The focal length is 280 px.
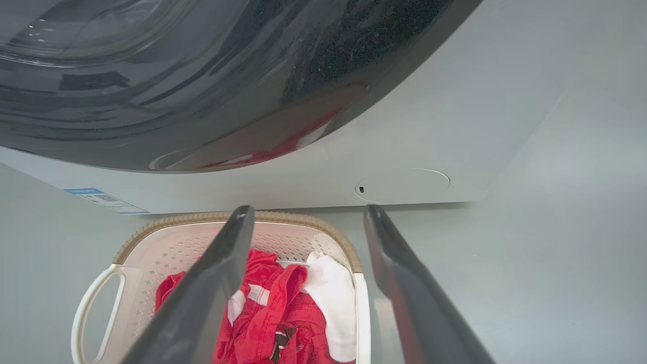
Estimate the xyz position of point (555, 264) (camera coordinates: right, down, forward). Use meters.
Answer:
(0.279, 0.099, 0.327)

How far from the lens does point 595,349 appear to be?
0.901 ft

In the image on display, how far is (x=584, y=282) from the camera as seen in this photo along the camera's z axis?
1.016 ft

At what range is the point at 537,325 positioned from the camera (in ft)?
0.98

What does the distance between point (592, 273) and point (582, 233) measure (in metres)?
0.05

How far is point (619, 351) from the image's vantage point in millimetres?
269

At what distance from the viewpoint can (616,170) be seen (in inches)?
14.43

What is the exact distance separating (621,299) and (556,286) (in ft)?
0.22

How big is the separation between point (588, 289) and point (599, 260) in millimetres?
40

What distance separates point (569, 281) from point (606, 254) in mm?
60

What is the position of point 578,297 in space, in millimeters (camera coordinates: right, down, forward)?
(292, 131, 304)

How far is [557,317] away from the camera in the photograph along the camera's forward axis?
29.8cm

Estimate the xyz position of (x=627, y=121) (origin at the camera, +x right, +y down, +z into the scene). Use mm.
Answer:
(435, -87, 395)

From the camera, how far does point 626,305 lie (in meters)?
0.29

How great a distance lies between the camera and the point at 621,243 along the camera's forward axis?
32.3 cm

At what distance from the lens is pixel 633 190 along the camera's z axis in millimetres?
352
